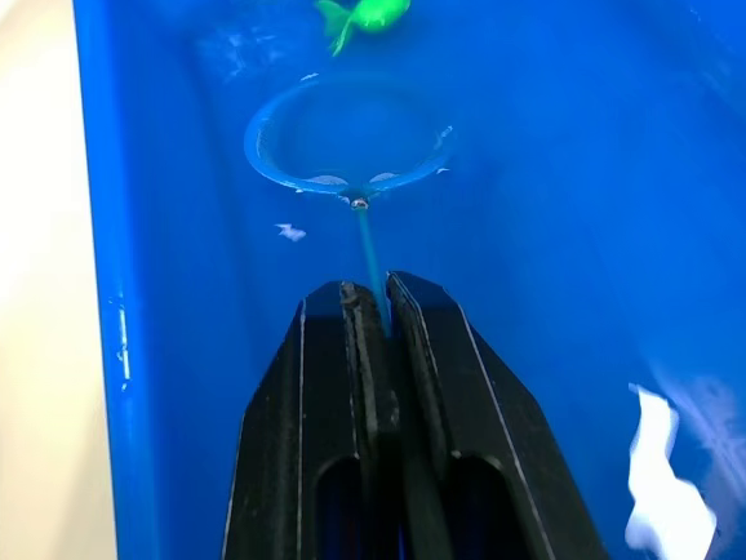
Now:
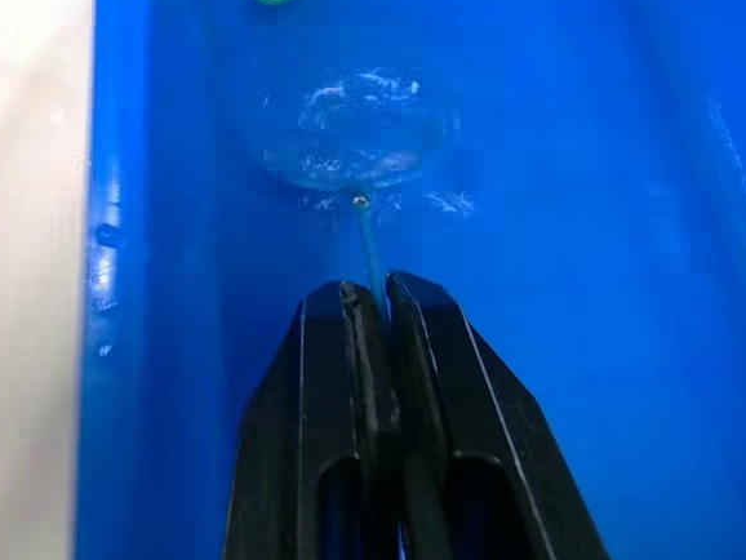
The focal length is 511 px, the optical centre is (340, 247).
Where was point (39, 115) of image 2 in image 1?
hidden
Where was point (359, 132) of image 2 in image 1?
[339, 156]
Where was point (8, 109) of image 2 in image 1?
hidden
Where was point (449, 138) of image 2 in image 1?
[425, 133]
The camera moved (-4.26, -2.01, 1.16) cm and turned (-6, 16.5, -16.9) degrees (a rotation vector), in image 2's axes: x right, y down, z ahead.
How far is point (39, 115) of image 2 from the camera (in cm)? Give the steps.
In image 1: hidden, so can't triangulate
Estimated depth ≈ 19.9 cm
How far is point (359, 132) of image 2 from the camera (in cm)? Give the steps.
In image 1: (339, 156)
Lens distortion: small
With the camera's turn undone = (339, 156) rotated by (6, -16.5, 16.9) degrees = (225, 77)
Parallax in x = 225 − 359 = -134 px
Pixels from centre = 225 − 340 = -115 px
Depth = (focal length × move right − pixels from centre × move ahead) ÷ parallax = (511 × (-4.26) − (-115) × 1.16) ÷ (-134) = (-2176.86 − (-133.4)) ÷ (-134) = -2043.46 ÷ (-134) = 15.2 cm
